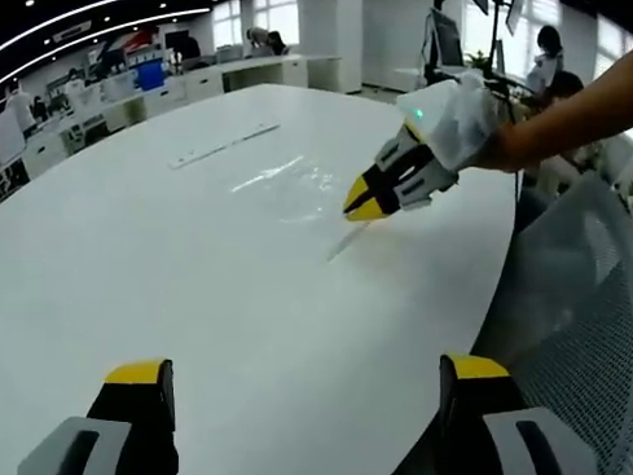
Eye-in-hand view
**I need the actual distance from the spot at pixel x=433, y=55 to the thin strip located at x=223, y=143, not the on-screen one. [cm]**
about 79.0 cm

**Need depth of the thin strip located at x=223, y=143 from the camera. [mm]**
about 590 mm

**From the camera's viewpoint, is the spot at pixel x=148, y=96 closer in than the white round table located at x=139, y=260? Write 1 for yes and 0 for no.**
0

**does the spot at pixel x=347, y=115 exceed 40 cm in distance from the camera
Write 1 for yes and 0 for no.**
1

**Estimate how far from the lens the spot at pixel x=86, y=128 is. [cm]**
about 271.5 cm

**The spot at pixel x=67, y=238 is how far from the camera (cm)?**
about 33.6 cm

